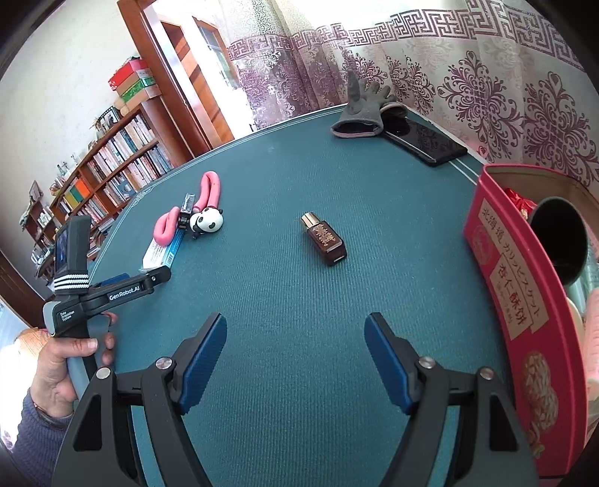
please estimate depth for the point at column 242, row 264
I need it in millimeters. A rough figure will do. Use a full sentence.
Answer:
The distance between the lens and the point at column 242, row 264 is 231 millimetres.
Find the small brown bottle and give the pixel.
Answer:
column 324, row 238
